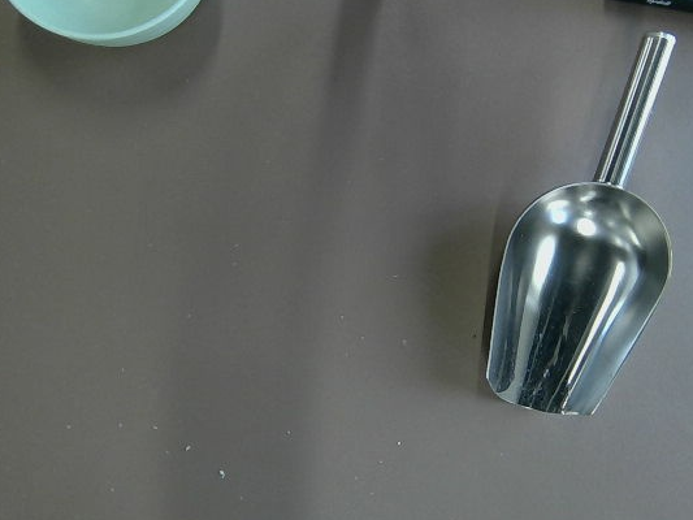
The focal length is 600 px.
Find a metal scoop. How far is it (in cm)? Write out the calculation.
Location: (587, 267)
Edges: (544, 195), (669, 258)
Span in pixels = √((669 - 544)² + (258 - 195)²) = 140 px
Actual span ≈ 8.2 cm
Distance from the camera = focal length × actual span / span in pixels = 600 × 8.2 / 140 = 35.1 cm
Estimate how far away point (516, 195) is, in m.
0.40
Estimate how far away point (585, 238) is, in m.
0.37
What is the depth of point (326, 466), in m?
0.38
